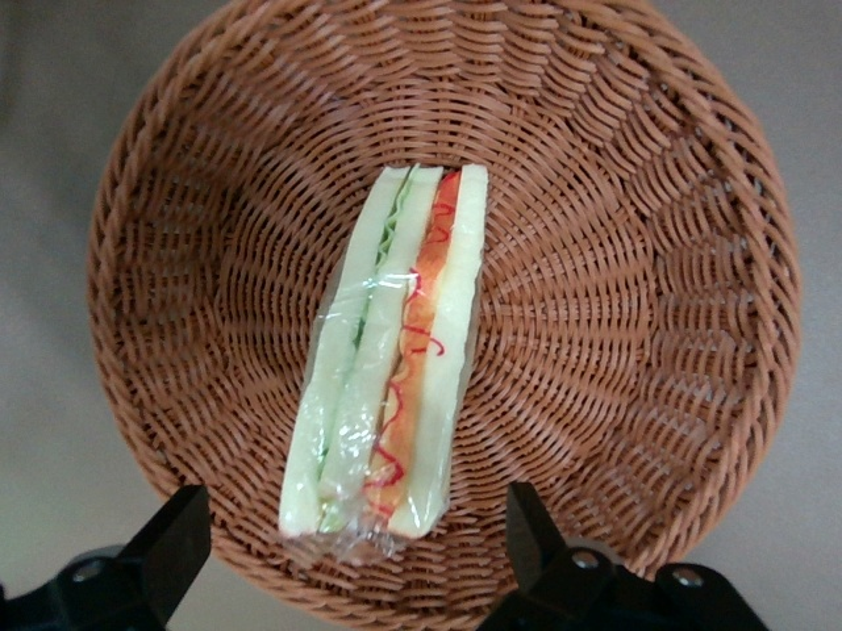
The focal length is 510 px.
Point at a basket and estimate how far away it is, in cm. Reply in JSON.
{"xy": [630, 263], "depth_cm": 23.2}
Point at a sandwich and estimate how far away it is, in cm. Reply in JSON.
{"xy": [388, 356], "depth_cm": 17.0}
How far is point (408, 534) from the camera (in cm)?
14.9
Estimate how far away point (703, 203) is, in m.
0.198
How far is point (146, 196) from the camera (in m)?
0.220
